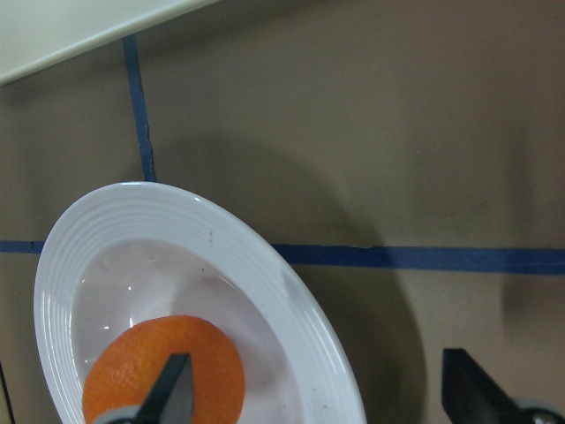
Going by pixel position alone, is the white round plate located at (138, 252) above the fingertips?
Yes.
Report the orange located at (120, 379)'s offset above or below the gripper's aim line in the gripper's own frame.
1.9 cm down in the tool frame.
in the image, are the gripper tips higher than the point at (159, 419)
Yes.
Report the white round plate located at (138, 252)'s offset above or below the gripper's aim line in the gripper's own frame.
2.9 cm up in the tool frame.
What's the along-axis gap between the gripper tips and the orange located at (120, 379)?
That'd be 1.9 cm.
